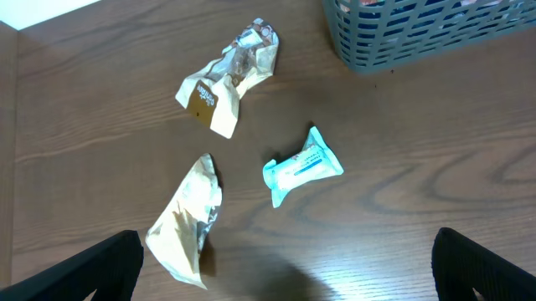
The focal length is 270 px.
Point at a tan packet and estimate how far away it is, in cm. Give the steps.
Pixel: (179, 230)
Endpoints: (173, 276), (193, 165)
Apparent size = sqrt((193 - 173)^2 + (276 - 165)^2) = 113 px
Real size: about 17.9 cm
Depth = focal length * real size / apparent size = 270 * 17.9 / 113 = 42.8 cm
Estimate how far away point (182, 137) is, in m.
0.517
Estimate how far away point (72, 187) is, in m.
0.548
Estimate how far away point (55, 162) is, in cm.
56.8
